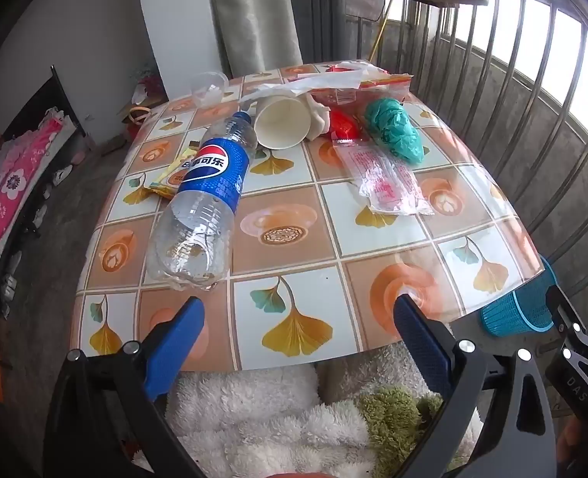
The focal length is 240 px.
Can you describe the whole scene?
A table with a tile pattern of leaves and round orange shapes holds a clear Pepsi bottle, cups and crumpled plastic packaging in red, teal and clear. Two black gripper fingers with blue pads reach in from the bottom, above some fluffy fabric. A bed with a pink floral cover is at the left, and a blue basket sits near metal railings on the right.
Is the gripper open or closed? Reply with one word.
Open
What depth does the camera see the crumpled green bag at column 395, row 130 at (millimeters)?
242 millimetres
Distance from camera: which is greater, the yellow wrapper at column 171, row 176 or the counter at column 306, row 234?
the yellow wrapper
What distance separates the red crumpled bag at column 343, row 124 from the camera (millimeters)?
290 millimetres
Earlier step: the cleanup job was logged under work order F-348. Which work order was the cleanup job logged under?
The cleanup job was logged under work order F-348.
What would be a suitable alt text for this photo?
An open two-fingered gripper faces a tiled-pattern table littered with an empty plastic bottle, cups and crumpled wrappers.
